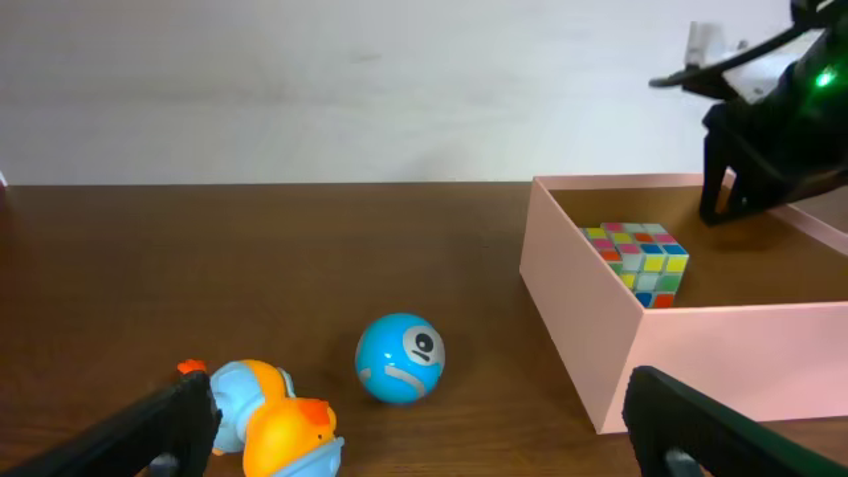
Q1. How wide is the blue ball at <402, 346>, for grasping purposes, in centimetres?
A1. 5.6 centimetres

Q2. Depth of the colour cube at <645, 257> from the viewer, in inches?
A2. 13.7 inches

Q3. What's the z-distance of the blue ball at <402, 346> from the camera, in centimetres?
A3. 26.2 centimetres

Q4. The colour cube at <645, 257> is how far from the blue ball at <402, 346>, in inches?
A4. 8.6 inches

